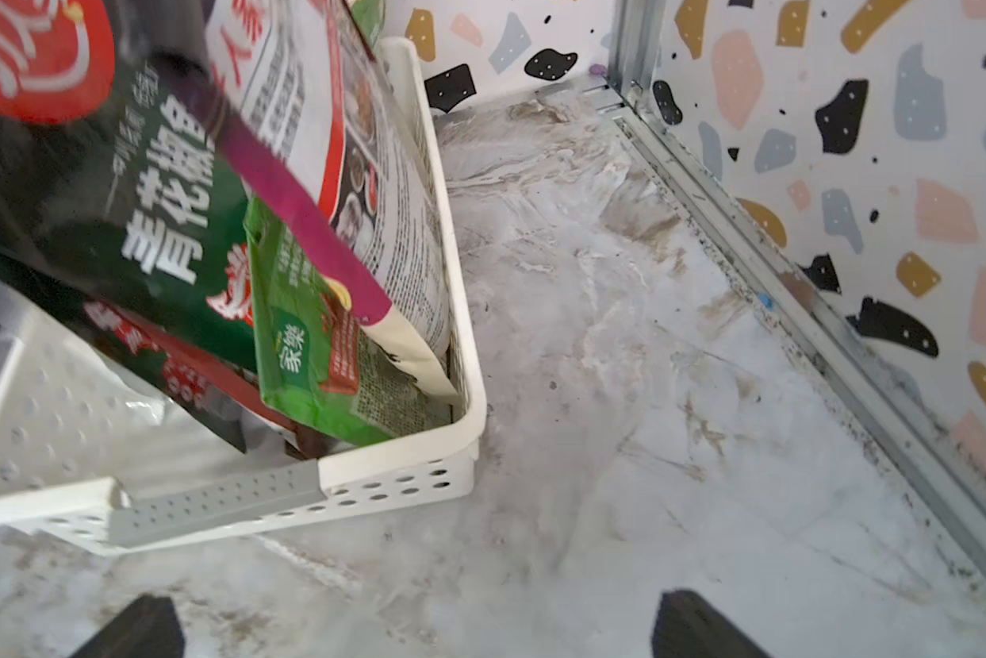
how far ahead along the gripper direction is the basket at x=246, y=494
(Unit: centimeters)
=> approximately 8.3 centimeters
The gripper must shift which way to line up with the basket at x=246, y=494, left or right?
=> left
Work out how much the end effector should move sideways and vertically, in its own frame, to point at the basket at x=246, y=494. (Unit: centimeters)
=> left by 6.4 centimeters and down by 5.2 centimeters
